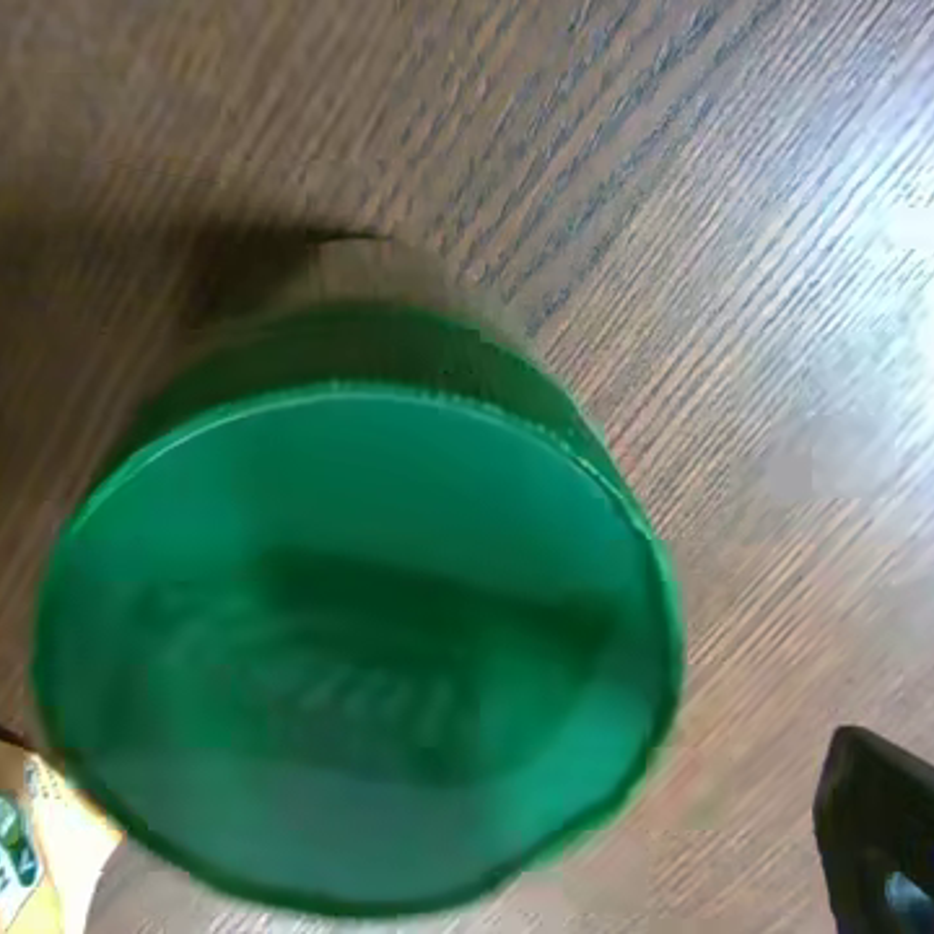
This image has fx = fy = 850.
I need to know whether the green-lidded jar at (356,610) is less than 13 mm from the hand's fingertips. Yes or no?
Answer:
no
